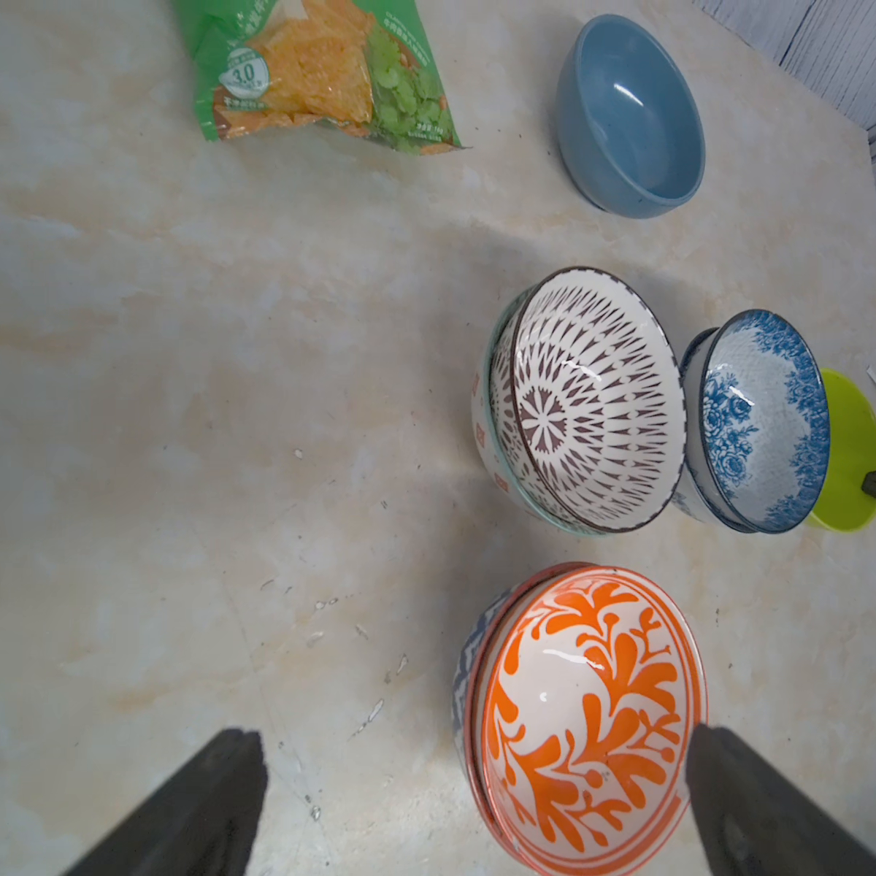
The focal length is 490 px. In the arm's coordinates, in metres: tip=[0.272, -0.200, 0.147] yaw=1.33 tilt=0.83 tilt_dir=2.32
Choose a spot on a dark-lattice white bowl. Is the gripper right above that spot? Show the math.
Dark-lattice white bowl: at (586, 385)
Going straight down, the gripper lands at: (294, 638)
Error right in the image ≈ 0.142 m
Error up in the image ≈ 0.117 m
Image right, in the arm's axes = (cos(yaw), sin(yaw)) = (cos(1.33), sin(1.33)) = (0.238, 0.971)
Image up, in the arm's axes = (-sin(yaw), cos(yaw)) = (-0.971, 0.238)
Move = error right × image right + error up × image up = 0.142 × (0.238, 0.971) + 0.117 × (-0.971, 0.238) = (-0.080, 0.166) m
Goal = tip + move = (0.272, -0.200) + (-0.080, 0.166) = (0.192, -0.034) m
Distance to move = √((-0.080)² + 0.166²) = 0.184 m
Lined up (within 0.02 m)? 0.184 ≥ 0.02, so no
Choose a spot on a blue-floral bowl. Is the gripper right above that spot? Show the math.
Blue-floral bowl: at (752, 381)
Going straight down, the gripper lands at: (294, 638)
Error right in the image ≈ 0.258 m
Error up in the image ≈ 0.131 m
Image right, in the arm's axes = (cos(yaw), sin(yaw)) = (cos(1.33), sin(1.33)) = (0.238, 0.971)
Image up, in the arm's axes = (-sin(yaw), cos(yaw)) = (-0.971, 0.238)
Move = error right × image right + error up × image up = 0.258 × (0.238, 0.971) + 0.131 × (-0.971, 0.238) = (-0.066, 0.282) m
Goal = tip + move = (0.272, -0.200) + (-0.066, 0.282) = (0.206, 0.082) m
Distance to move = √((-0.066)² + 0.282²) = 0.290 m
Lined up (within 0.02 m)? 0.290 ≥ 0.02, so no
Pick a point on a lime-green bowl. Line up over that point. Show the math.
Lime-green bowl: at (844, 509)
Going straight down, the gripper lands at: (294, 638)
Error right in the image ≈ 0.364 m
Error up in the image ≈ 0.062 m
Image right, in the arm's axes = (cos(yaw), sin(yaw)) = (cos(1.33), sin(1.33)) = (0.238, 0.971)
Image up, in the arm's axes = (-sin(yaw), cos(yaw)) = (-0.971, 0.238)
Move = error right × image right + error up × image up = 0.364 × (0.238, 0.971) + 0.062 × (-0.971, 0.238) = (0.026, 0.368) m
Goal = tip + move = (0.272, -0.200) + (0.026, 0.368) = (0.298, 0.168) m
Distance to move = √(0.026² + 0.368²) = 0.369 m
Lined up already (within 0.02 m)? 0.369 ≥ 0.02, so no
